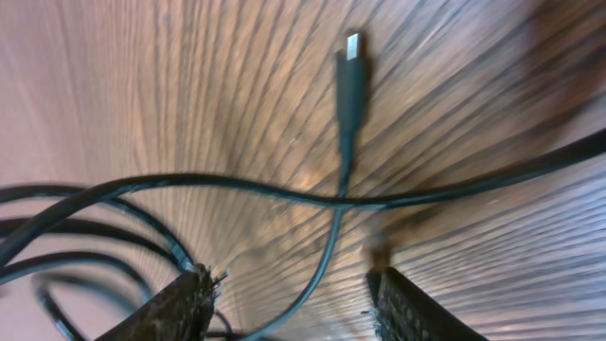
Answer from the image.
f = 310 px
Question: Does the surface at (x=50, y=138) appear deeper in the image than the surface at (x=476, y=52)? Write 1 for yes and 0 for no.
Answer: 1

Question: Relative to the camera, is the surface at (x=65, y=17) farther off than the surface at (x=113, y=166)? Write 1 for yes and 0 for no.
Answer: 0

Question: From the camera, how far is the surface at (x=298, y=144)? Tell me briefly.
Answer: Roughly 13.1 cm.

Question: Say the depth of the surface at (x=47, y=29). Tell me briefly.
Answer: The camera is 24.9 cm from the surface at (x=47, y=29).

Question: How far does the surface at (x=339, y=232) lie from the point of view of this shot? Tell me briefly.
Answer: Roughly 14.1 cm.

